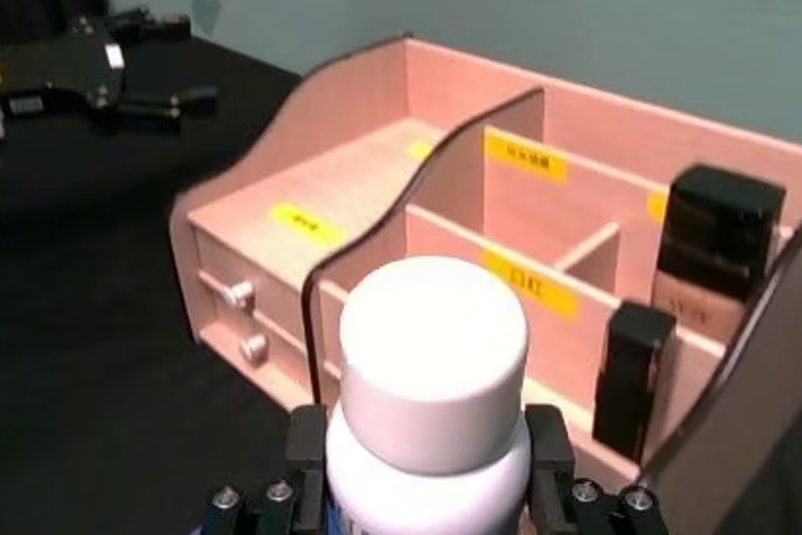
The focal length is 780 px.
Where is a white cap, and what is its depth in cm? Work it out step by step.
Location: (431, 329)
Edge pixels: (434, 256), (434, 473)
Size in the image = 473 - 256 = 217 px
Real size ≈ 3.8 cm
Depth = focal length · real size / size in the image = 780 · 3.8 / 217 = 13.7 cm
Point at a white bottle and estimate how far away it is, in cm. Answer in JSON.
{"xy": [427, 441], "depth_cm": 12.9}
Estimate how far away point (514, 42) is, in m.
0.608
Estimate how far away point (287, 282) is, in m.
0.362
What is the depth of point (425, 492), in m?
0.135
